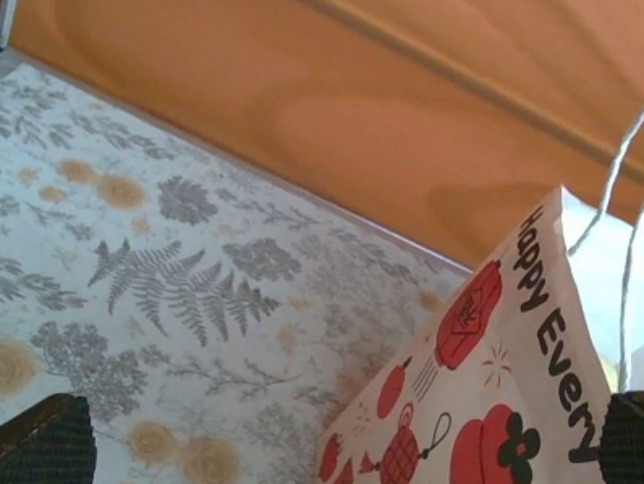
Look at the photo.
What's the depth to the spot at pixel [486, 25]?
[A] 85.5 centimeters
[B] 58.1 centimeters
B
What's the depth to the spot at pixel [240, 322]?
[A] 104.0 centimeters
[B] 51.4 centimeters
B
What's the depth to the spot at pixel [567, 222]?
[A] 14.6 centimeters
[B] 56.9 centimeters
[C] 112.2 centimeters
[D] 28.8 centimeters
D
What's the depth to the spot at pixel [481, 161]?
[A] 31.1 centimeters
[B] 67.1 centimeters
B
